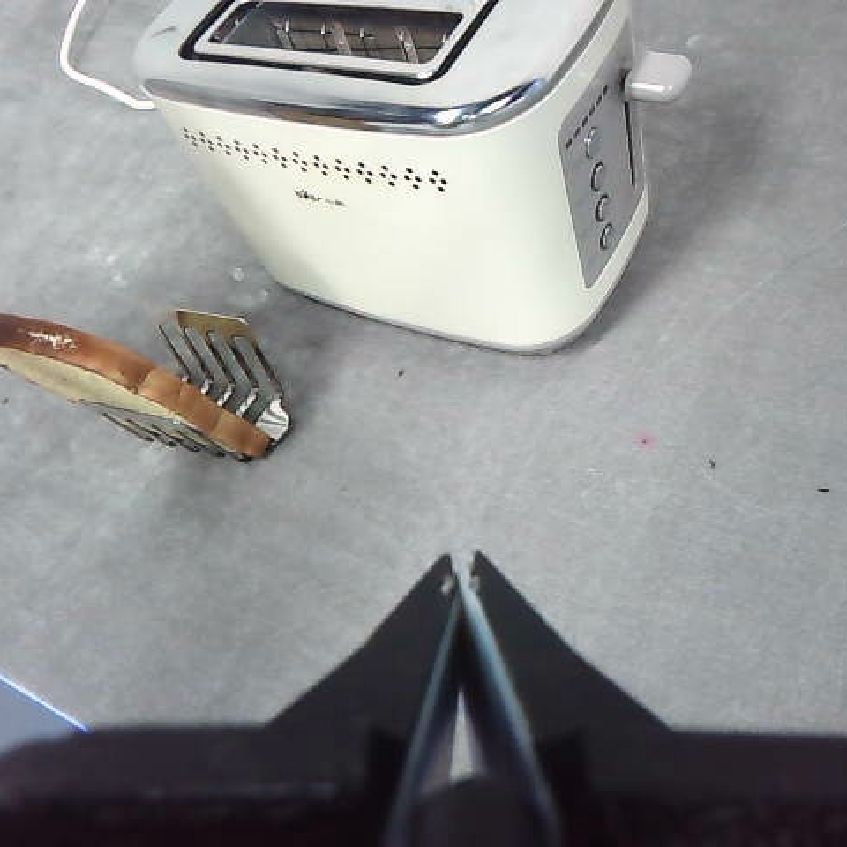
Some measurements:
**Question:** To have my jaws aim straight at the toaster located at (426, 163), which way in my camera view: up or down? Use a full sentence.
**Answer:** In the gripper's camera frame, the direction toward the toaster located at (426, 163) is up.

**Question:** Tell me the distance from the camera to the toaster located at (426, 163). No need to be exact. Use a full sentence.
**Answer:** From the viewpoint of this photo, the toaster located at (426, 163) is 351mm away.

**Question:** What is the Euclidean distance from the gripper fingertips to the bread located at (82, 366)? No need to be exact. Use a full sentence.
**Answer:** The bread located at (82, 366) lies roughly 313mm from the fingertips.

